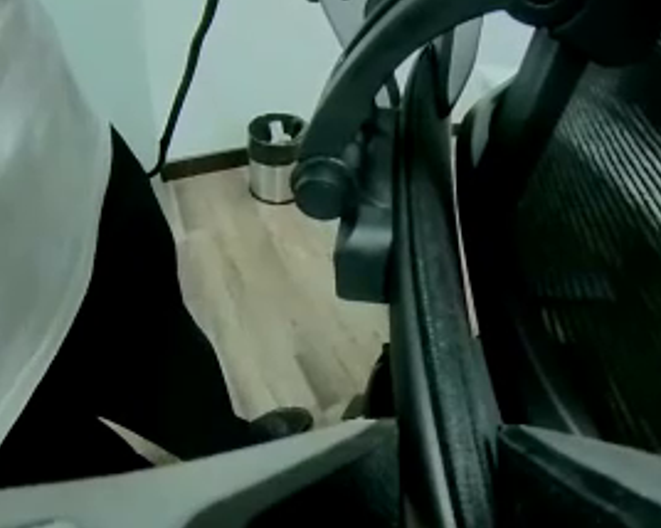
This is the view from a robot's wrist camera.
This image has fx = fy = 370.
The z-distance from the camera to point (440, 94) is 0.8 feet.
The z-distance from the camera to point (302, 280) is 4.6 feet.
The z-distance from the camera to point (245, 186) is 5.6 feet.
